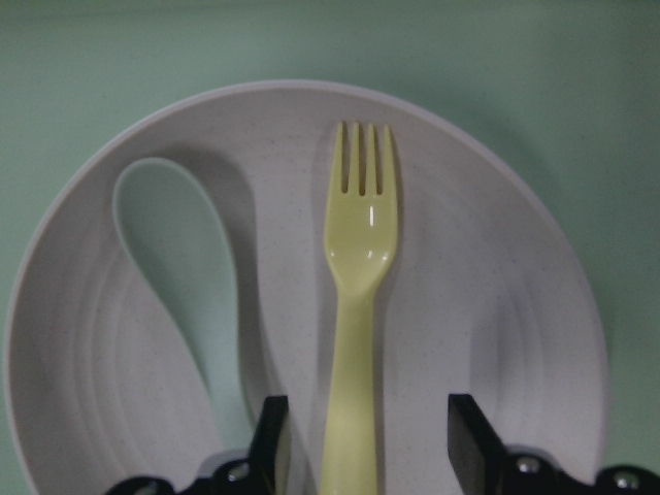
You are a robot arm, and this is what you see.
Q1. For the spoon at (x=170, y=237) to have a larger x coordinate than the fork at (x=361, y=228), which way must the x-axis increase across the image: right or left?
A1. Left

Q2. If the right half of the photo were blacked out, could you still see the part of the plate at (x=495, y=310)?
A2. No

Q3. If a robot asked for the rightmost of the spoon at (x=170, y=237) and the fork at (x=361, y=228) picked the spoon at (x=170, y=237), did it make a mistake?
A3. Yes

